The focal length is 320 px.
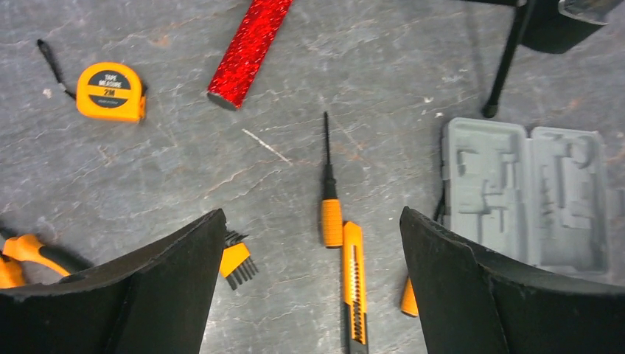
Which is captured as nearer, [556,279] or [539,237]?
[556,279]

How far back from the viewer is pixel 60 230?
12.48 inches

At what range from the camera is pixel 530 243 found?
411 millimetres

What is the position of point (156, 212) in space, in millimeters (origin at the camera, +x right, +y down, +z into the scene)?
(-171, 36, 338)

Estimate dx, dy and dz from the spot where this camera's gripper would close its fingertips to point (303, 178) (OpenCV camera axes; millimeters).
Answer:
(-15, -19, 226)

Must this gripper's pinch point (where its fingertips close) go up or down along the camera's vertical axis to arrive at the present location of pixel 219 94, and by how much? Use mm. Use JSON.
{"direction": "up", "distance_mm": 105}

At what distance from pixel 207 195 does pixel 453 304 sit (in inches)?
11.96

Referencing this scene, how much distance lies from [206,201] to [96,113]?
0.139 meters

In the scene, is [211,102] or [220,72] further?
[211,102]

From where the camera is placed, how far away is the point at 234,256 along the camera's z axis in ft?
1.131

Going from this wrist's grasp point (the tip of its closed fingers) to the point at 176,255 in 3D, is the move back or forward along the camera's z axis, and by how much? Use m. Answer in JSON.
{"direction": "back", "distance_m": 0.053}

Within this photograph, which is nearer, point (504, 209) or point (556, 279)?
point (556, 279)

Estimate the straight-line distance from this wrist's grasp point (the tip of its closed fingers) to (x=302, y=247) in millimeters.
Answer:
227

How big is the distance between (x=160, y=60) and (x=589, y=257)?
2.019 feet

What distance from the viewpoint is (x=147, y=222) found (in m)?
0.335

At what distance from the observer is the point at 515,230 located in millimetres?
420

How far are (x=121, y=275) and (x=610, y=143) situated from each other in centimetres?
64.8

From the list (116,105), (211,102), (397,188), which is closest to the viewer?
(116,105)

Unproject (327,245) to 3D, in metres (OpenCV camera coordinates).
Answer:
(0.011, 0.075, 0.355)

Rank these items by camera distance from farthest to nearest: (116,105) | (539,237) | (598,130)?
(598,130) > (539,237) > (116,105)

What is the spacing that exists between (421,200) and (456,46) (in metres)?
0.223

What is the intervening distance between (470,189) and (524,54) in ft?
0.749

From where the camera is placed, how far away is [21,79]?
0.323m

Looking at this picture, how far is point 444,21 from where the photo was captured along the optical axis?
1.446ft

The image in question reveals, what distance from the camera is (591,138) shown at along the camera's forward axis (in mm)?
461

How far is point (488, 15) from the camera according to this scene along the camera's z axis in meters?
0.458

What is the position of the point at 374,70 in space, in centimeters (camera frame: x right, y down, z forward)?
(7.2, -13.9, 40.9)
